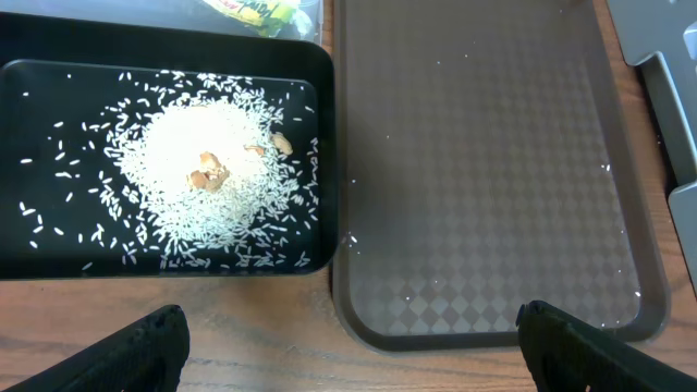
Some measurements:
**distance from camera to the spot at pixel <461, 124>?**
33.9 cm

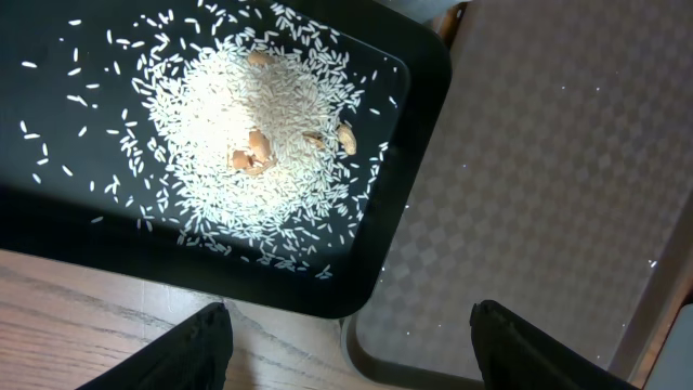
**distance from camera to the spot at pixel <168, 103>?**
21.5 cm

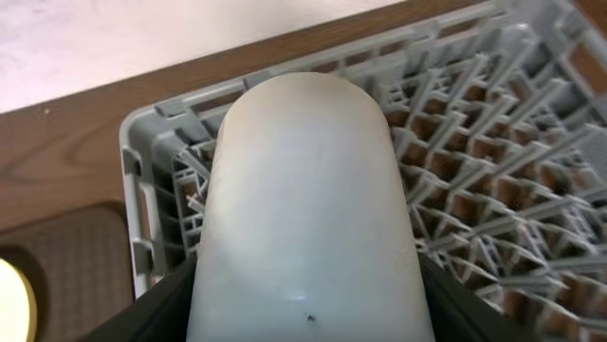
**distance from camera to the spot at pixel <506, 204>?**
33.7 cm

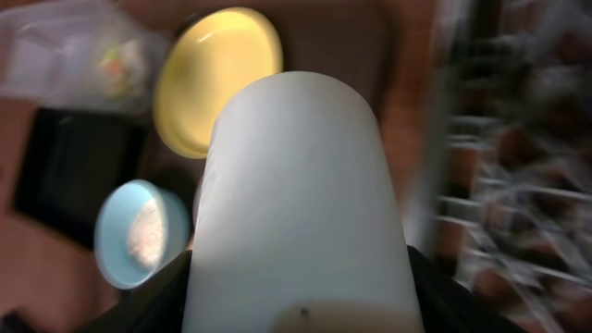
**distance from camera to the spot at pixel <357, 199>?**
8.1 cm

